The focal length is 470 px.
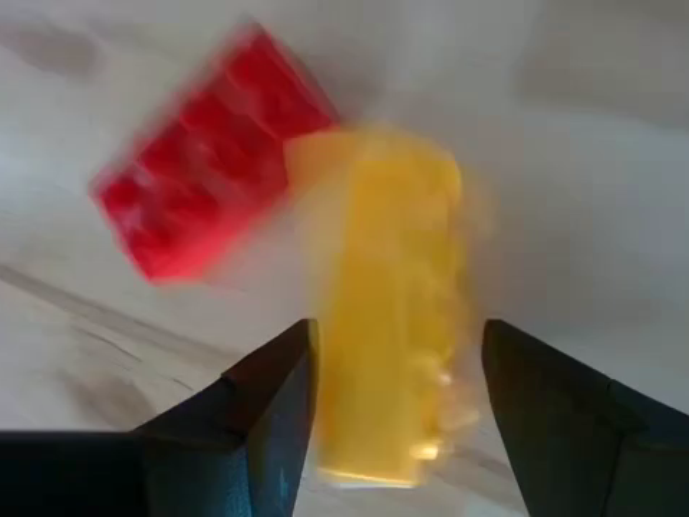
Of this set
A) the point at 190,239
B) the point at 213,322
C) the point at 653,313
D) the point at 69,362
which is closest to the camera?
the point at 653,313

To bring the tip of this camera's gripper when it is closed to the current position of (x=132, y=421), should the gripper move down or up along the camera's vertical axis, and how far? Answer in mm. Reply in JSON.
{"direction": "down", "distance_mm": 33}

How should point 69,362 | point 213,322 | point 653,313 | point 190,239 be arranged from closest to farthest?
point 653,313, point 190,239, point 213,322, point 69,362

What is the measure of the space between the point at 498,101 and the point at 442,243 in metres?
0.037

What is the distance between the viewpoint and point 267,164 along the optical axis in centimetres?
11.0

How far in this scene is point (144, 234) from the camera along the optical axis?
0.396 ft

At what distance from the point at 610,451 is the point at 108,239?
150 mm

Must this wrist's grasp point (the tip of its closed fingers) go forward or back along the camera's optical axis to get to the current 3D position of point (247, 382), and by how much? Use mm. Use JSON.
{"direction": "back", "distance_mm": 36}

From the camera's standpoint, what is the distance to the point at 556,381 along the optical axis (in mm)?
74

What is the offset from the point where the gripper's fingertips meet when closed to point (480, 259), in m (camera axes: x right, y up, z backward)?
(0.017, 0.020, -0.003)

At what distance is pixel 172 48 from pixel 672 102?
134 millimetres

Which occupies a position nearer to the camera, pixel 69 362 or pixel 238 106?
pixel 238 106

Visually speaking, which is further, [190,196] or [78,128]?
[78,128]

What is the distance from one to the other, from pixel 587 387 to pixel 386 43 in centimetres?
9.3

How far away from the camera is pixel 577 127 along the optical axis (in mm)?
103

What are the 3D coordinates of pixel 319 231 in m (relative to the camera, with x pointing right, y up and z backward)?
(-0.007, 0.007, -0.126)

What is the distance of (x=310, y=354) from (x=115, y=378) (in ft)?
0.310

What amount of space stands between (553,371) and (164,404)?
0.389 ft

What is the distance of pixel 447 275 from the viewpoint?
0.106 metres

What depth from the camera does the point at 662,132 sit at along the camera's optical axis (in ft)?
0.317

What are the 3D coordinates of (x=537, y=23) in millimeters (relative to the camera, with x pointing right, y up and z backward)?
(45, 54, -105)

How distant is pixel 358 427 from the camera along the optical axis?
10.2 centimetres

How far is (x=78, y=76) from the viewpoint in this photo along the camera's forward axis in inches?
6.18

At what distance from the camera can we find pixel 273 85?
0.109 m

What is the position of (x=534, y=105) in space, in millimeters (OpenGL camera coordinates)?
(44, 36, -106)

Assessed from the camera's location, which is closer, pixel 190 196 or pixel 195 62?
pixel 190 196

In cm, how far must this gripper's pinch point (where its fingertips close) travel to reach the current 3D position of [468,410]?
2.3
